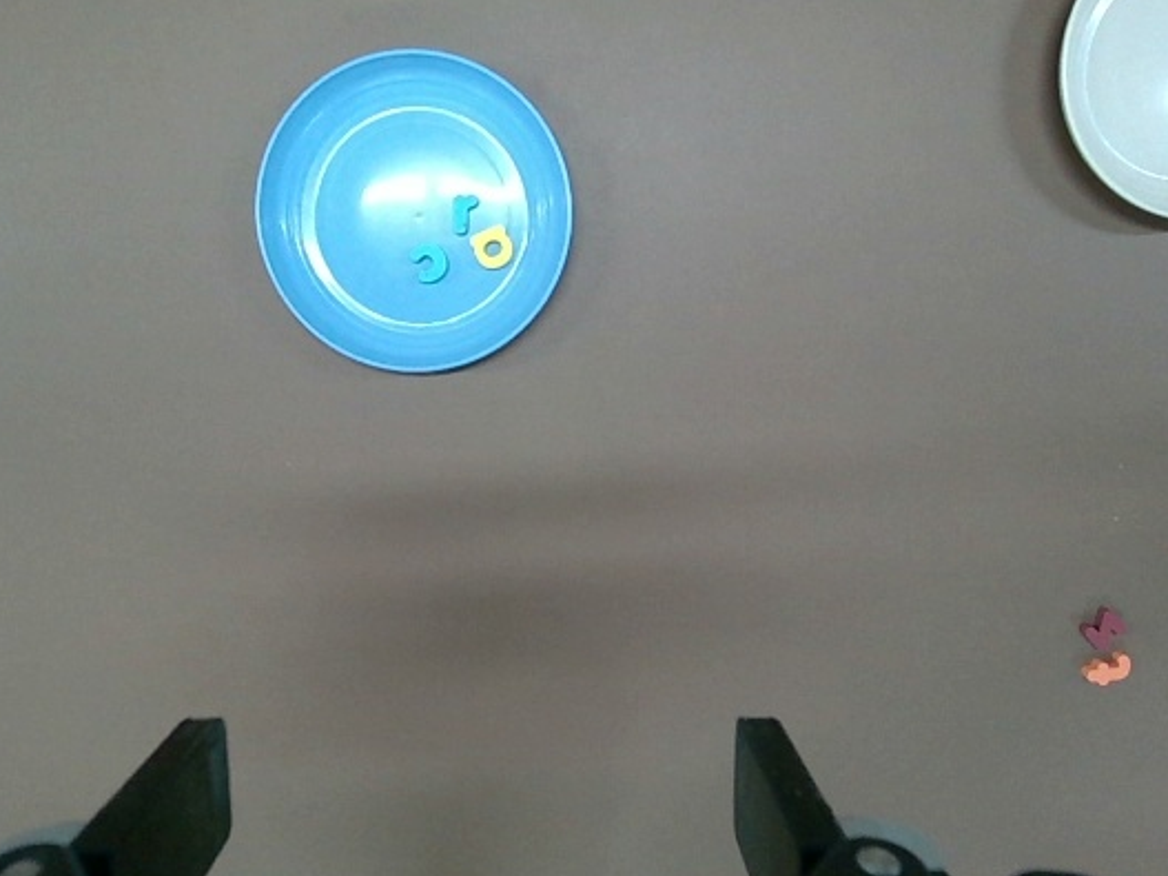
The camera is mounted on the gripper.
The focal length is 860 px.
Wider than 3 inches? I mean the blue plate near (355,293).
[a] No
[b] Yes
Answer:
b
